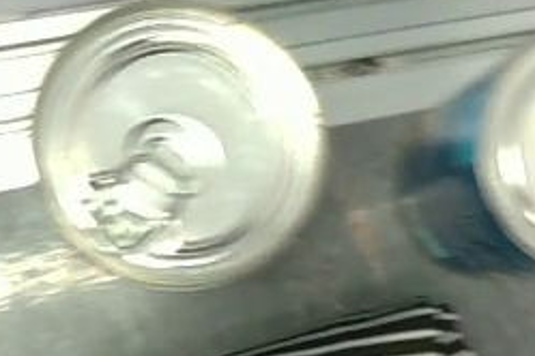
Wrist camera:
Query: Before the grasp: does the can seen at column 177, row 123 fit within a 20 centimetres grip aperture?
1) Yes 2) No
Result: 1
